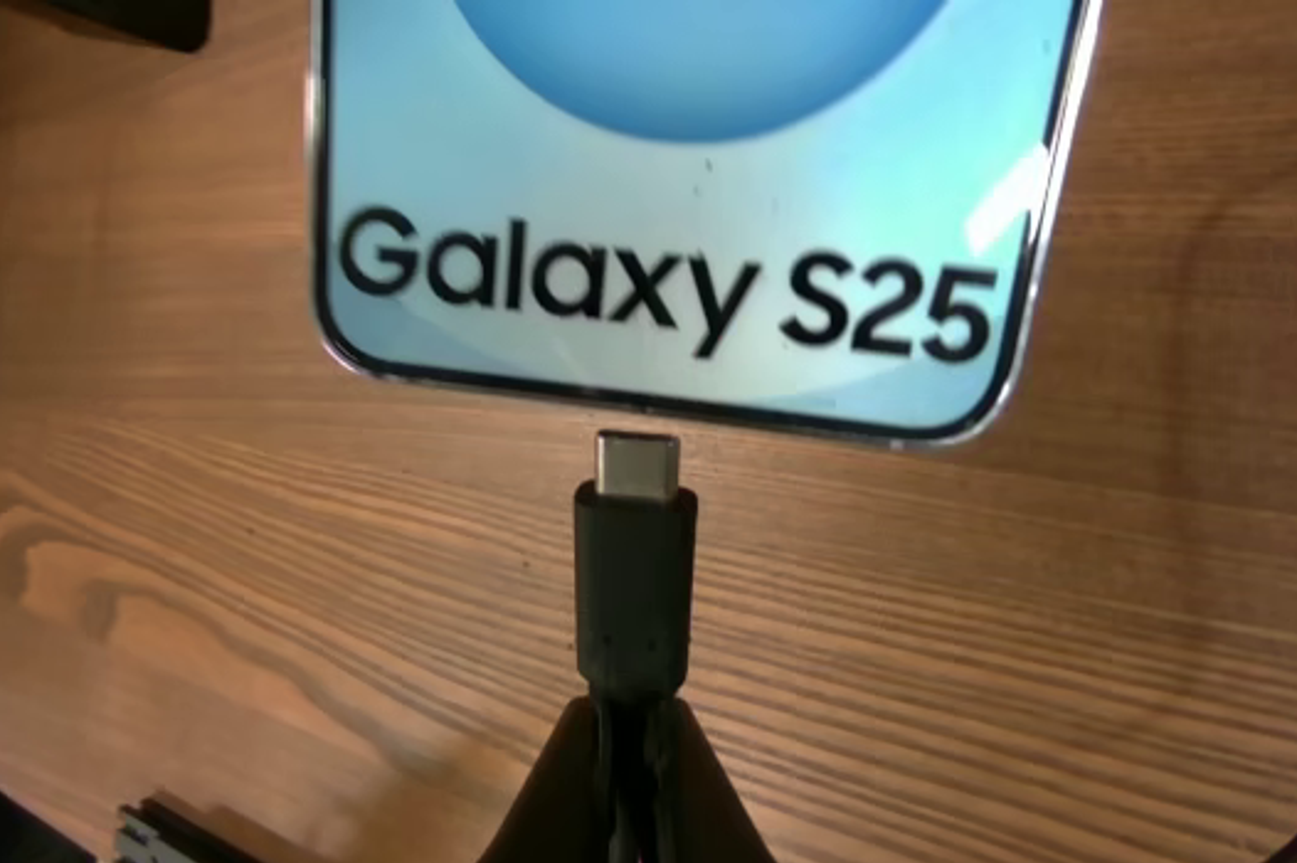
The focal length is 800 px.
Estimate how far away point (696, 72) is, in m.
0.073
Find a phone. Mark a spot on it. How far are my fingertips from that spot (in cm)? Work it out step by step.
Where the fingertips would meet: pixel (628, 735), depth ≈ 9.5 cm
Phone: pixel (684, 208), depth ≈ 7.5 cm
Ahead = object depth - fingertip depth = 7.5 - 9.5 = -2.0 cm
Right of the fingertips ≈ 0.5 cm
Down from the fingertips ≈ -5.7 cm
Straight-line distance = √(ahead² + right² + down²) = √((-2.0)² + 0.5² + (-5.7)²) = 6.1 cm
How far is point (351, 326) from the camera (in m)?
0.082
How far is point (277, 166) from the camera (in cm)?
48.2
